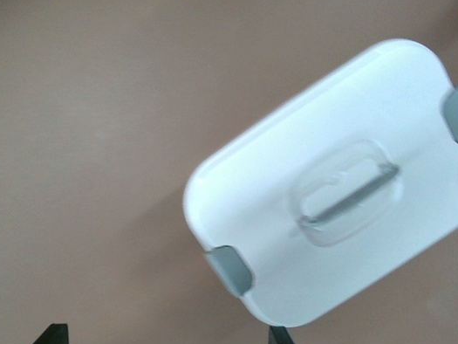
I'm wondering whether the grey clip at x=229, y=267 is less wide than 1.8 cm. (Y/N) N.
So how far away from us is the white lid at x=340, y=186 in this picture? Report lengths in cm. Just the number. 38
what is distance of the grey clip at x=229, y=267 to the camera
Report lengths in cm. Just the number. 39
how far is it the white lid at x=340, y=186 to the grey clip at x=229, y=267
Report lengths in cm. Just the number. 16
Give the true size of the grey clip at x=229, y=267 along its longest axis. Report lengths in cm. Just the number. 6
